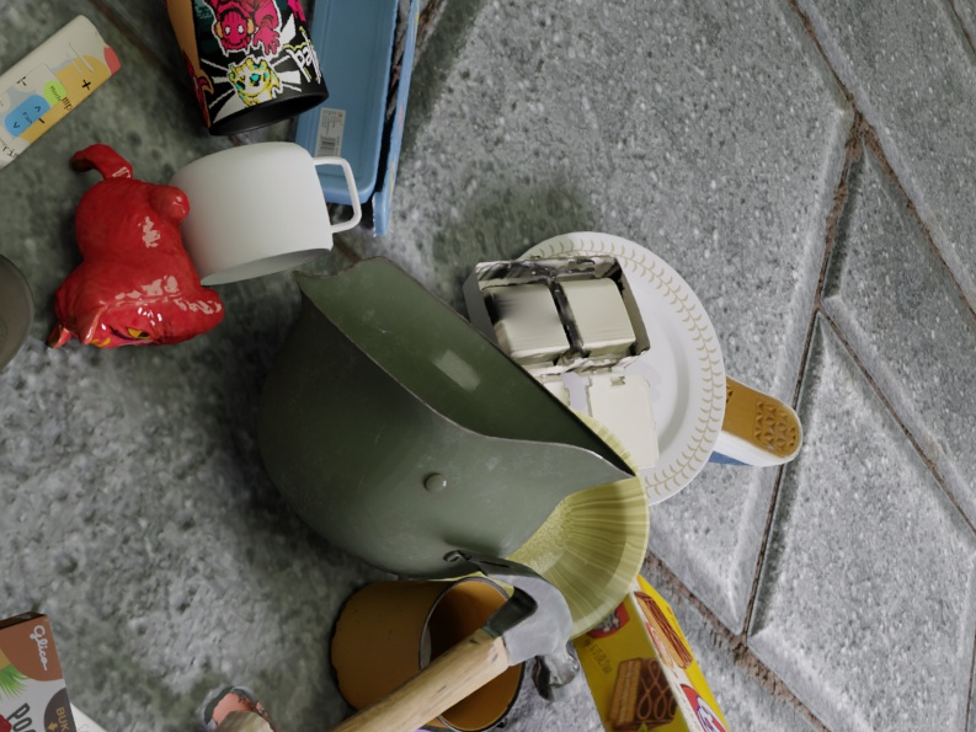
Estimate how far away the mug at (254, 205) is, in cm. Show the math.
Edge pixels: (180, 228), (357, 188)
Physical size ≈ 11.4 cm
Size in the image = sqrt((357 - 180)^2 + (228 - 188)^2) = 181 px
Focal length ≈ 1130 px
Depth = focal length * physical size / size in the image = 1130 * 11.4 / 181 = 71.2 cm
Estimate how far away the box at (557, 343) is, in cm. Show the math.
Edge pixels: (464, 282), (657, 450)
Physical size ≈ 20.7 cm
Size in the image = sqrt((657 - 464)^2 + (450 - 282)^2) = 256 px
Depth = focal length * physical size / size in the image = 1130 * 20.7 / 256 = 91.4 cm
